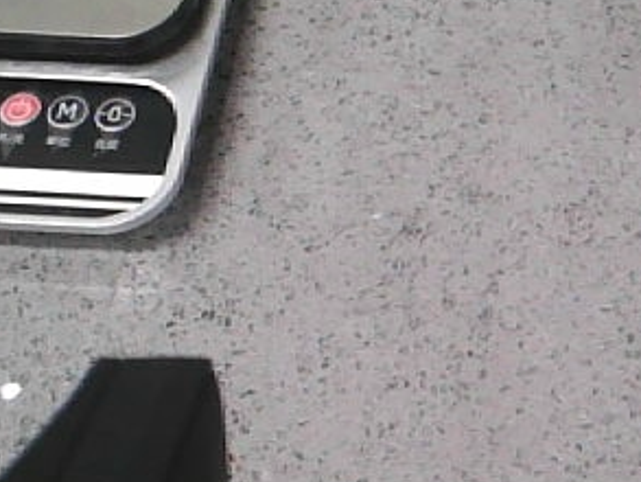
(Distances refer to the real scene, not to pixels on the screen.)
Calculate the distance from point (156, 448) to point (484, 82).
Looks like 27.4 centimetres.
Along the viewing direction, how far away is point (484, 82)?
Close to 35.2 centimetres.
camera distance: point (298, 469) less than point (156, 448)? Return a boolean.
False
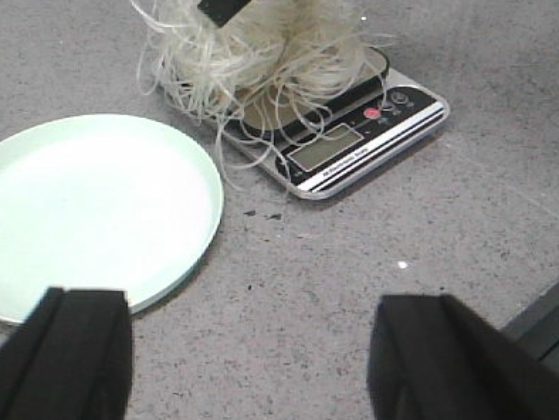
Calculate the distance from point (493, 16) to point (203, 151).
Looks like 32.2 centimetres.
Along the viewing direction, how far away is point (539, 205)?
Close to 46.4 centimetres.
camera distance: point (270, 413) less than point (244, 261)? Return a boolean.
True
